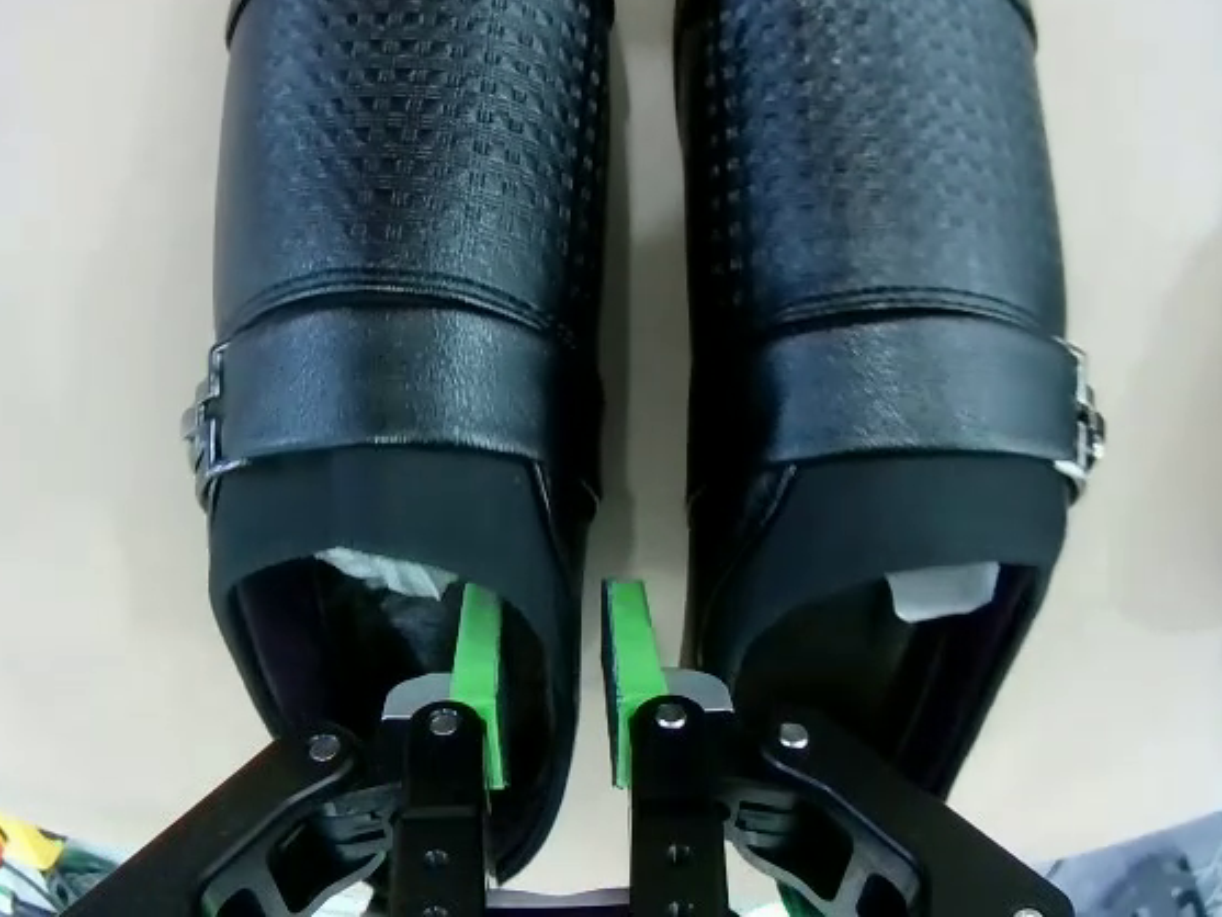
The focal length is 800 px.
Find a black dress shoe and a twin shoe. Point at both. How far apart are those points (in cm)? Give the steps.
Black dress shoe: pixel (406, 196), depth: about 12.5 cm
Twin shoe: pixel (878, 196), depth: about 12.3 cm
Gap in the image plane: about 7.8 cm
Depth gap = 12.5 - 12.3 = 0.2 cm
Total distance = sqrt(gap in the image plane^2 + depth gap^2) = sqrt(7.8^2 + 0.2^2) = 7.8 cm
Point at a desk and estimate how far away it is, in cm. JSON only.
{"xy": [20, 303], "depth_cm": 20.5}
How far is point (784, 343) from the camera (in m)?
0.12
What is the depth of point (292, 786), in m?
0.09
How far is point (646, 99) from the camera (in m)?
0.18
